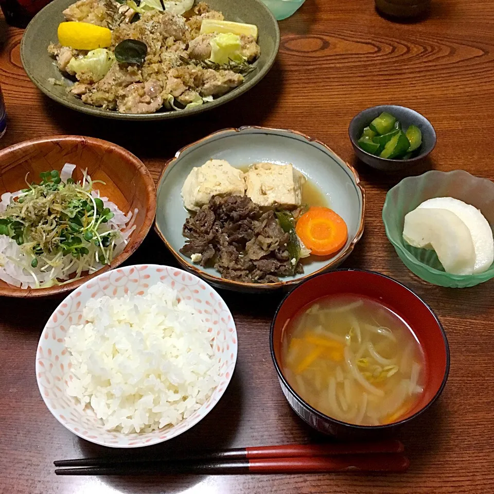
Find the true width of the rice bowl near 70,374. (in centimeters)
About 12.0 cm

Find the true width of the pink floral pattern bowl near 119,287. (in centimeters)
About 12.2 cm

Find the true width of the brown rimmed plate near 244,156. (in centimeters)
About 16.6 cm

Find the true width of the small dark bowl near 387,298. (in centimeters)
About 10.8 cm

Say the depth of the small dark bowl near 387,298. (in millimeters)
About 406 mm

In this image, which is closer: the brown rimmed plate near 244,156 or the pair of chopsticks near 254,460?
The pair of chopsticks

